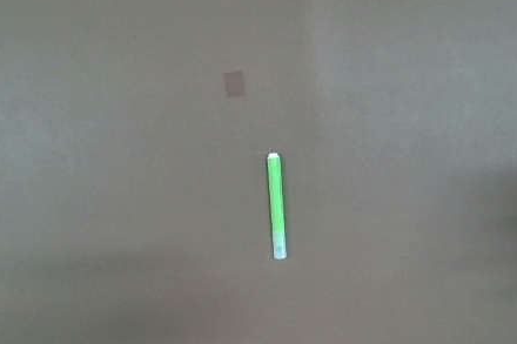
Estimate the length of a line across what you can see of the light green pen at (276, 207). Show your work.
Actual size ~ 13.3 cm
Opposite edges: (273, 153), (279, 258)
Apparent size = sqrt((279 - 273)**2 + (258 - 153)**2) = 105 px
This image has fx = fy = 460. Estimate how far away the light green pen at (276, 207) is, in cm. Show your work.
Distance from the camera = focal length * actual size / apparent size = 460 * 13.3 / 105 = 58.3 cm
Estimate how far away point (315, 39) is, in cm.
55.2
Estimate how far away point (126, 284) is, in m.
0.59
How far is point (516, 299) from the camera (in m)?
0.58
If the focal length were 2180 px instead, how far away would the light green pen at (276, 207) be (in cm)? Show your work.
Distance from the camera = focal length * actual size / apparent size = 2180 * 13.3 / 105 = 276.1 cm
